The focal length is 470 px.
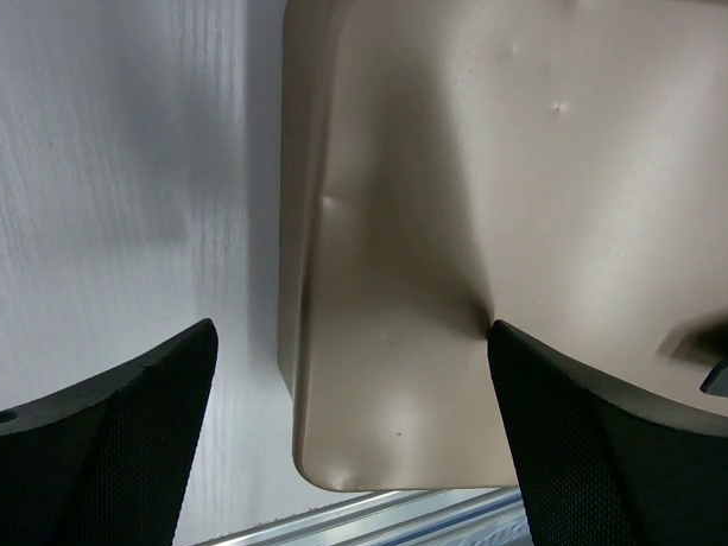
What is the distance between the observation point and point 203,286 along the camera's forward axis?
185 mm

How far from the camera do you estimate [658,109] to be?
0.446 ft

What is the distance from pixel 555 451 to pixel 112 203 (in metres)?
0.15

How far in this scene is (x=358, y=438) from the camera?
0.17 m

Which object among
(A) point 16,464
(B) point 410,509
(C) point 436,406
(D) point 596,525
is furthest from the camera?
(B) point 410,509

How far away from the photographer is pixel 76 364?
180 millimetres

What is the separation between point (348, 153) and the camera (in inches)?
4.77

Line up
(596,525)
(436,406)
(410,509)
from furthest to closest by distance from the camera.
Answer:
(410,509), (436,406), (596,525)

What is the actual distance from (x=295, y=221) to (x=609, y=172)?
102 mm

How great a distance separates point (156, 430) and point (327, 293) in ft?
0.19

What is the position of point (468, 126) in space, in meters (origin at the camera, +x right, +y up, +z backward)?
(0.028, 0.039, -0.124)

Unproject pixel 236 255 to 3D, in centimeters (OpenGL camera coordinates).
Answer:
(-5.0, 0.7, -18.5)

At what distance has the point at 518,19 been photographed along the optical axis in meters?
0.12

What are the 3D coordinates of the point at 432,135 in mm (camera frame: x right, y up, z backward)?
(18, 36, -123)

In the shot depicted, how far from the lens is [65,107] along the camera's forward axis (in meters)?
0.14

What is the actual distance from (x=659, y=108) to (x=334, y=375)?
128mm

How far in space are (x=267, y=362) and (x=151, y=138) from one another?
0.11m

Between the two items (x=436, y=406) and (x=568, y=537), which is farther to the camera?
(x=436, y=406)

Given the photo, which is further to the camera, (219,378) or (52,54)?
(219,378)

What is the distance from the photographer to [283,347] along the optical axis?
205 millimetres

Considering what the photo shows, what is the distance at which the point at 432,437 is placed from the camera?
176 millimetres

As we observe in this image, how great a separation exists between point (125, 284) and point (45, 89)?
6.9 centimetres

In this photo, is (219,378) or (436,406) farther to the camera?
(219,378)
